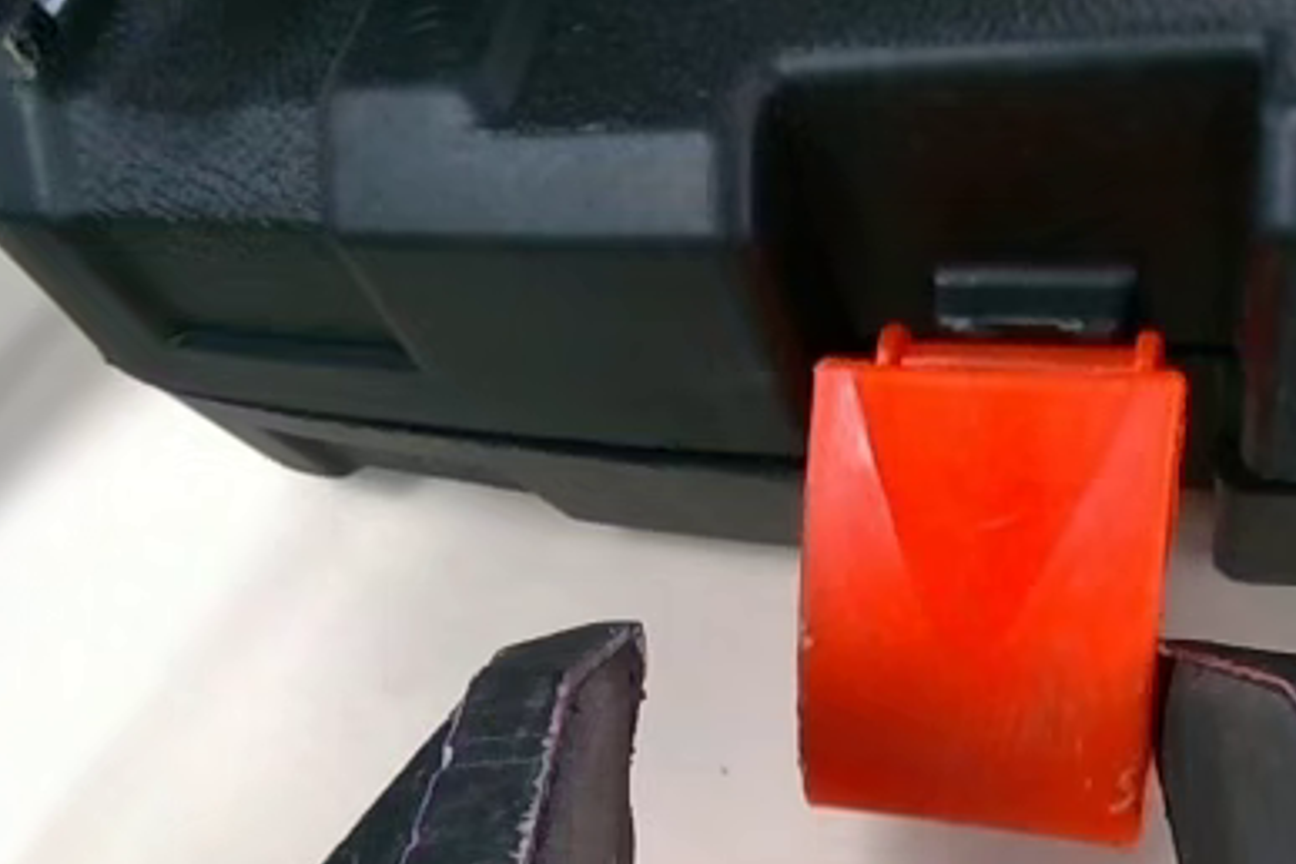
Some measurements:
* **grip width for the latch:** 2.8 cm
